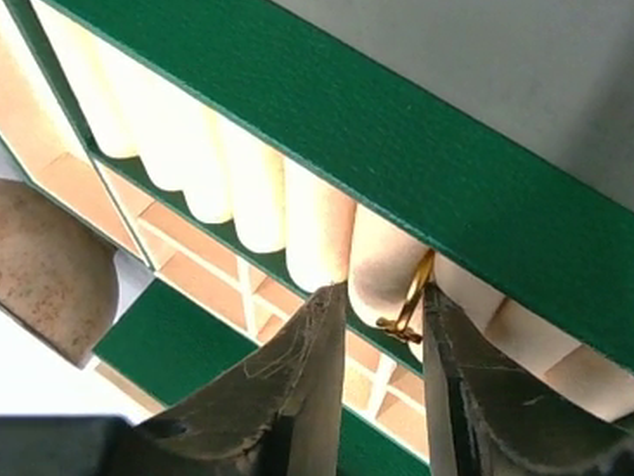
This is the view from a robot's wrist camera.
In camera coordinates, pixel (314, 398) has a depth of 91 mm.
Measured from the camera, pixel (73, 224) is 379 mm away.
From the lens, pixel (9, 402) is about 751 mm away.
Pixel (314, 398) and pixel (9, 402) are 751 mm apart.
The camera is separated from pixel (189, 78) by 117 mm.
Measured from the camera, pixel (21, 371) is 765 mm away.
